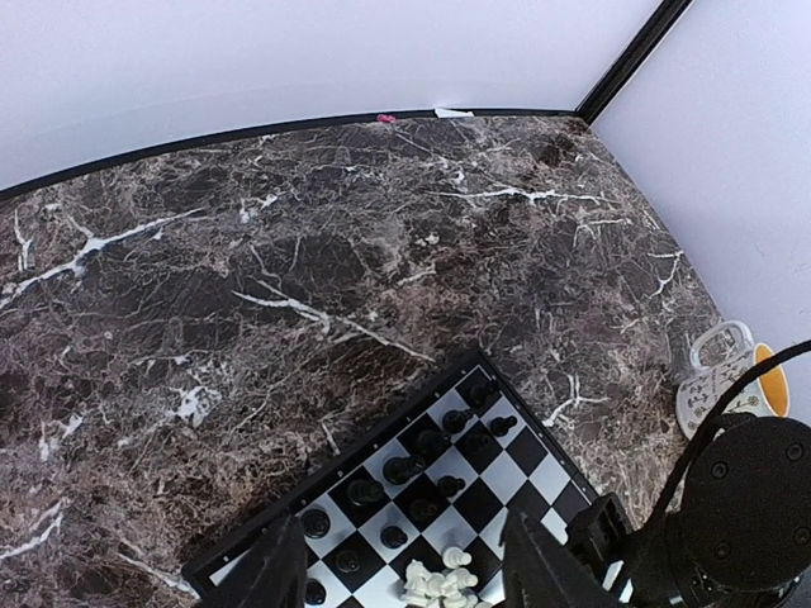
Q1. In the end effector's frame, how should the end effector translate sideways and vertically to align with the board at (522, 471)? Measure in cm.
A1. 9.7 centimeters to the right / 16.0 centimeters down

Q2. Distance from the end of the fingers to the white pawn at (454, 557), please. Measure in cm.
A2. roughly 20.8 centimeters

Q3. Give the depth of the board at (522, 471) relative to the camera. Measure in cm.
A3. roughly 31.5 centimeters

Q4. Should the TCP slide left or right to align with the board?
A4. right

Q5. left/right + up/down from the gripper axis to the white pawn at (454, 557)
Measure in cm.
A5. 3.8 centimeters to the right / 17.5 centimeters down

